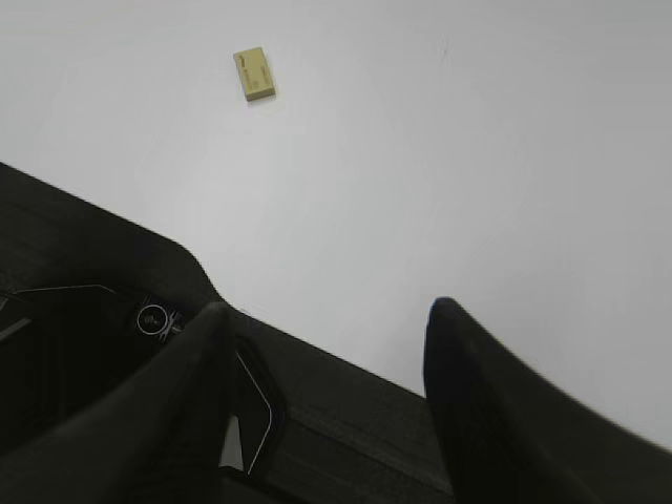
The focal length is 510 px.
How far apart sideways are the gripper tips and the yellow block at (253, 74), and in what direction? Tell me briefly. 50 mm left, approximately.
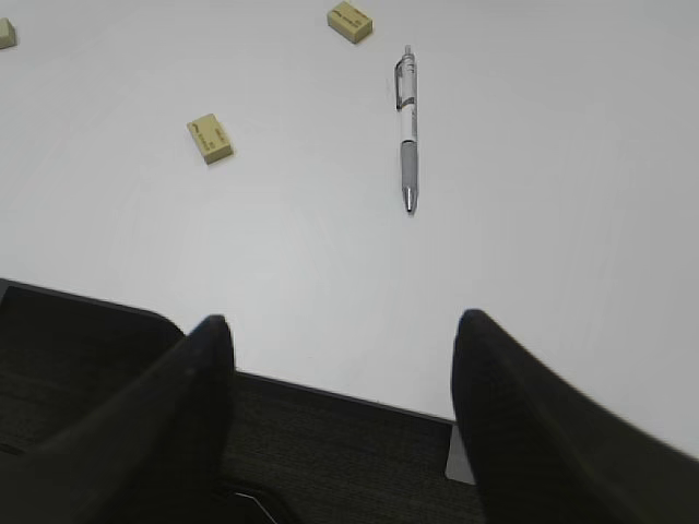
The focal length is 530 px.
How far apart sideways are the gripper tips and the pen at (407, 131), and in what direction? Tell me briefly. 50 mm right, approximately.
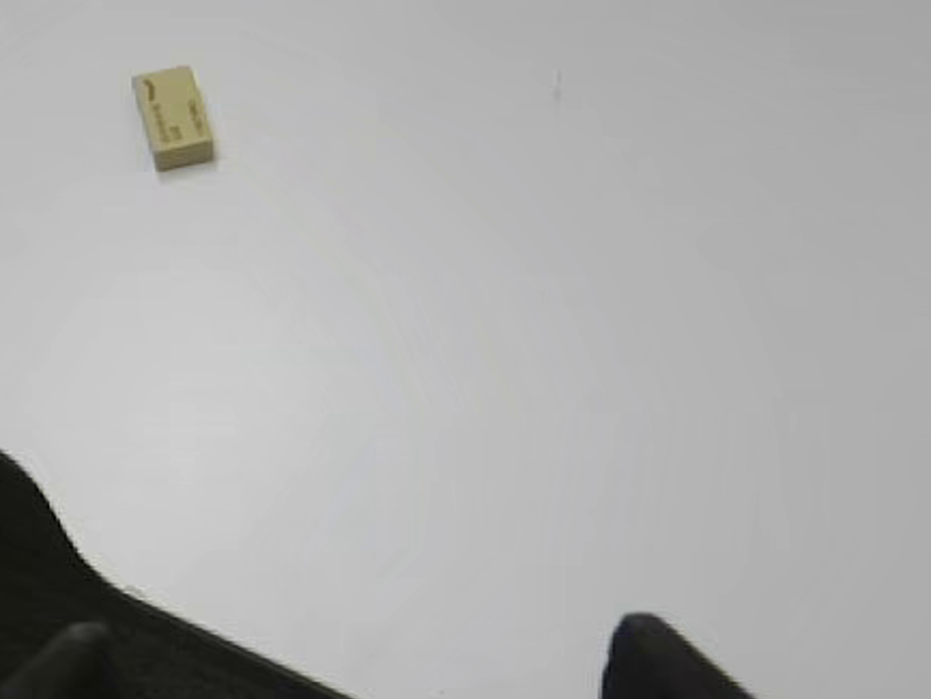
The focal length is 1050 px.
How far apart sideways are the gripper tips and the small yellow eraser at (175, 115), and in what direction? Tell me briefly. 61 mm left, approximately.
